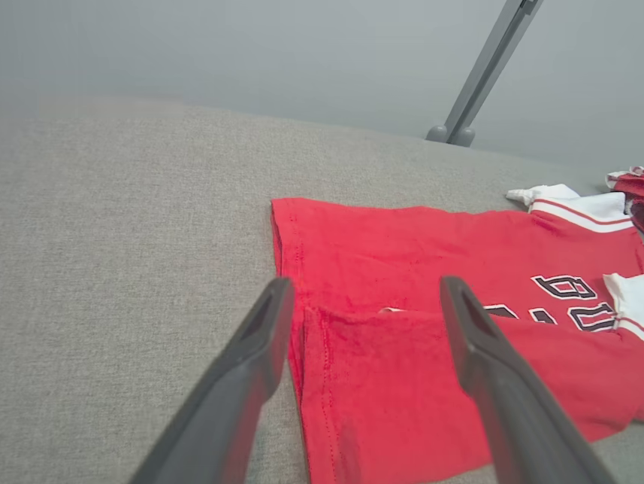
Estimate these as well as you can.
Find the distance between pixel x=624, y=212 and the camera. Round it.
43 cm
In terms of distance from the camera, does pixel x=545, y=218 exceed pixel x=65, y=323?
yes
Depth reading at pixel x=227, y=138? Round it.
38 cm
Estimate the camera's range to pixel x=164, y=115. Round it.
39 cm
When you look at this picture and think about how far things are from the camera, which would you say is nearer, pixel x=207, y=144 or pixel x=458, y=5?
pixel x=207, y=144
